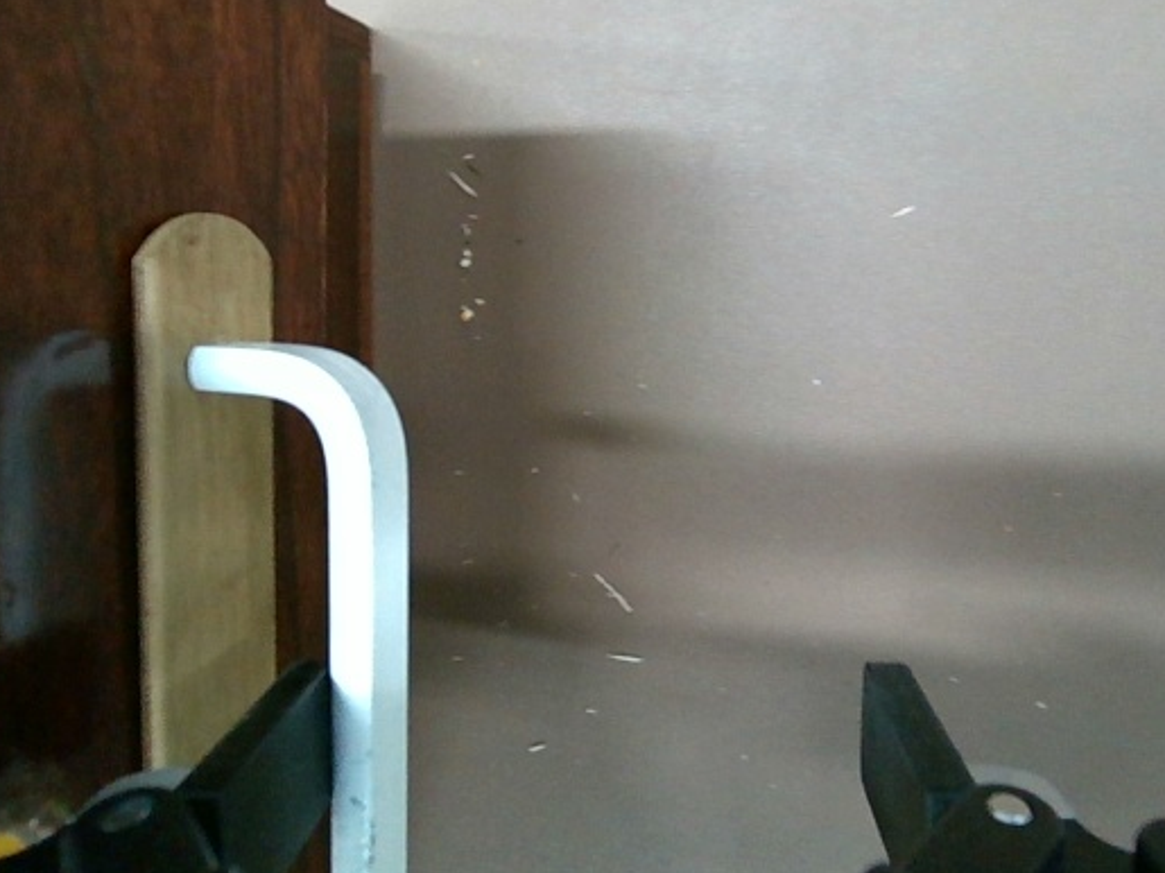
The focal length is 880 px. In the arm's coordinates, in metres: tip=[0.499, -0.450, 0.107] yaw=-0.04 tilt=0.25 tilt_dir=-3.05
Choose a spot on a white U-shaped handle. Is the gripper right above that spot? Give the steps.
White U-shaped handle: pixel (324, 383)
Going straight down, the gripper lands at: (727, 508)
Gap right in the picture ~ -0.040 m
Gap up in the picture ~ 0.060 m
Picture right, in the arm's axes = (cos(yaw), sin(yaw)) = (cos(-0.04), sin(-0.04)) = (0.999, -0.040)
Picture up, in the arm's axes = (-sin(yaw), cos(yaw)) = (0.040, 0.999)
Move = gap right * picture right + gap up * picture up = -0.040 * (0.999, -0.040) + 0.060 * (0.040, 0.999) = (-0.038, 0.062) m
Target = tip + move = (0.499, -0.450) + (-0.038, 0.062) = (0.461, -0.388) m
Distance to move = sqrt((-0.038)**2 + 0.062**2) = 0.073 m
Lined up (within 0.02 m)? 0.073 >= 0.02, so no
